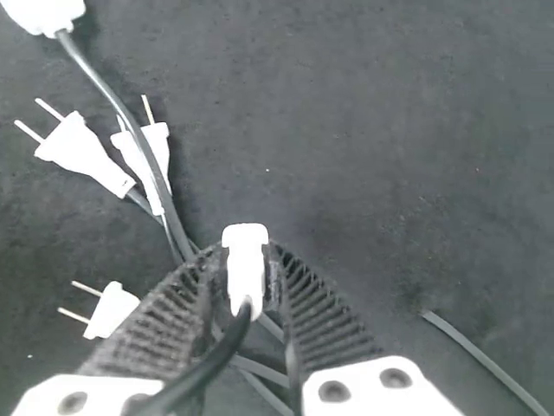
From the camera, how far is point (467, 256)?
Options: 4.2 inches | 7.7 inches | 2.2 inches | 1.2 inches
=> 7.7 inches
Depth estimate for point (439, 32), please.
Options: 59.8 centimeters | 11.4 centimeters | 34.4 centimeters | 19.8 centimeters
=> 19.8 centimeters
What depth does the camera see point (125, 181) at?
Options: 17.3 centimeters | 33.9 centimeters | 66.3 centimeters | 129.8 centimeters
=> 17.3 centimeters
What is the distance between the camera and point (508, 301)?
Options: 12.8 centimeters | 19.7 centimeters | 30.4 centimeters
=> 19.7 centimeters
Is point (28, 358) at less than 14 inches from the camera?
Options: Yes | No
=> Yes
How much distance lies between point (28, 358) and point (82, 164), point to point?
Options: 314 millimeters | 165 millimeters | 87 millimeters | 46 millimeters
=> 87 millimeters
